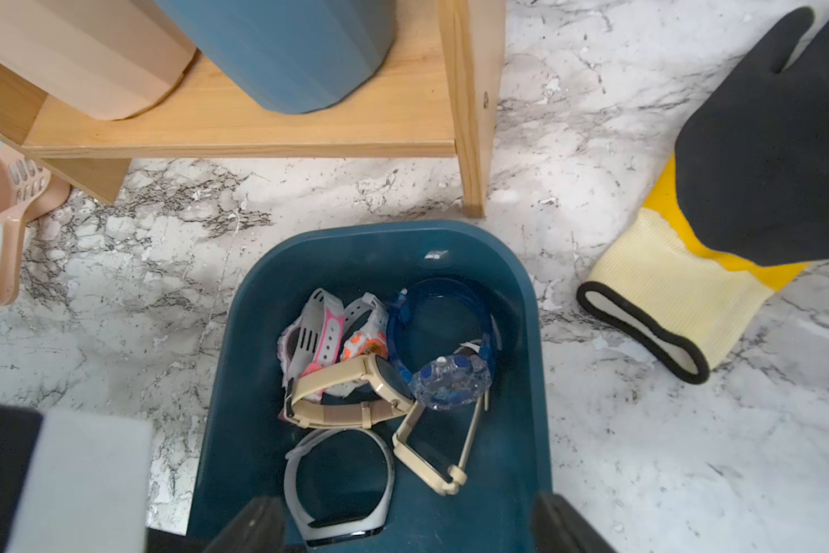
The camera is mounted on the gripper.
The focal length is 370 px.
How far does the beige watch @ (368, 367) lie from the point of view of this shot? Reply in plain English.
The beige watch @ (368, 367) has a depth from the camera of 8.2 inches.

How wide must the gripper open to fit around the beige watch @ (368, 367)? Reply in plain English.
The beige watch @ (368, 367) measures 1.5 inches across.

